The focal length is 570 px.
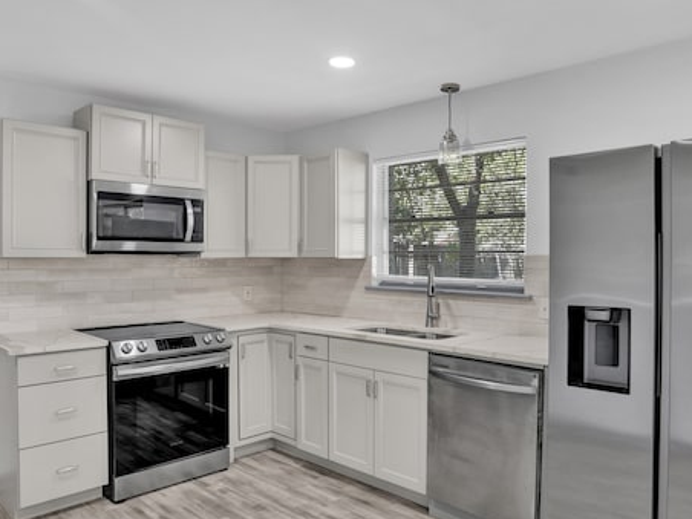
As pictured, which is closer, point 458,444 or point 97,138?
point 458,444

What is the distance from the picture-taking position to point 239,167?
427 centimetres

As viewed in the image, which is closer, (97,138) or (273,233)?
(97,138)

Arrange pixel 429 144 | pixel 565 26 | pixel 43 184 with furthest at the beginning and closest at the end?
pixel 429 144 > pixel 43 184 > pixel 565 26

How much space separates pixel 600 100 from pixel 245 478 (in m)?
3.04

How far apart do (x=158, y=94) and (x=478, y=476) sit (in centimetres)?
301

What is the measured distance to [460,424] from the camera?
286cm

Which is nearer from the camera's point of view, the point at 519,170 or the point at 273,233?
the point at 519,170

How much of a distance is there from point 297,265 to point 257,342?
1.04 metres

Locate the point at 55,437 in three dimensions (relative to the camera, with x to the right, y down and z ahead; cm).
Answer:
(-154, 94, 299)

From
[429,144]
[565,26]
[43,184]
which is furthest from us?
[429,144]

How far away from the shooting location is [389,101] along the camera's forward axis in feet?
12.9

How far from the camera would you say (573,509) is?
7.45 ft

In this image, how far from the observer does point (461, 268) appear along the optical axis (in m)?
3.78

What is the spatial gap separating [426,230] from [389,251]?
0.38 meters

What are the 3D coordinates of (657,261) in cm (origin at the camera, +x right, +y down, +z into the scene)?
(113, 0, 207)

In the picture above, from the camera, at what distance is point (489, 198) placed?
3636 millimetres

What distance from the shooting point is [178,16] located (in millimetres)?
2487

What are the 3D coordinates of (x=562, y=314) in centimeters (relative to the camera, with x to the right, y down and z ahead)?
(87, 22, 229)

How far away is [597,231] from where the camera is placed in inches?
86.3

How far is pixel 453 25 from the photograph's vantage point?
262cm

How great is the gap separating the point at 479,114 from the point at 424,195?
686 millimetres

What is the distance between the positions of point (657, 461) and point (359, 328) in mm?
2063
